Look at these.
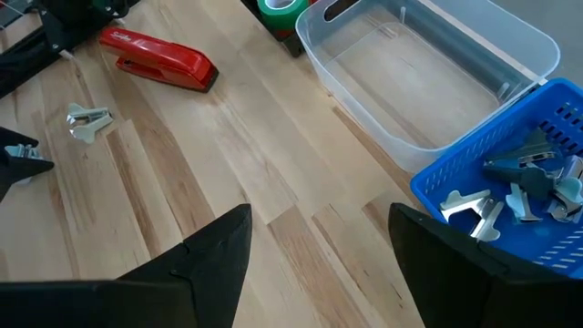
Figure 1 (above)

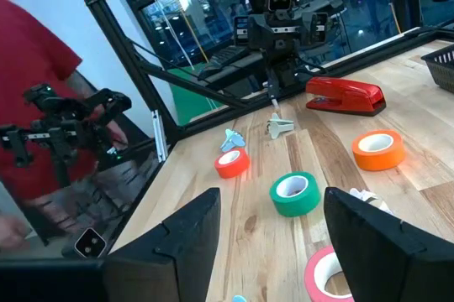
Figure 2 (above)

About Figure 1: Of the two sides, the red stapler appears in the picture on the left.
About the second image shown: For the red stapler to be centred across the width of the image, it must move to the left.
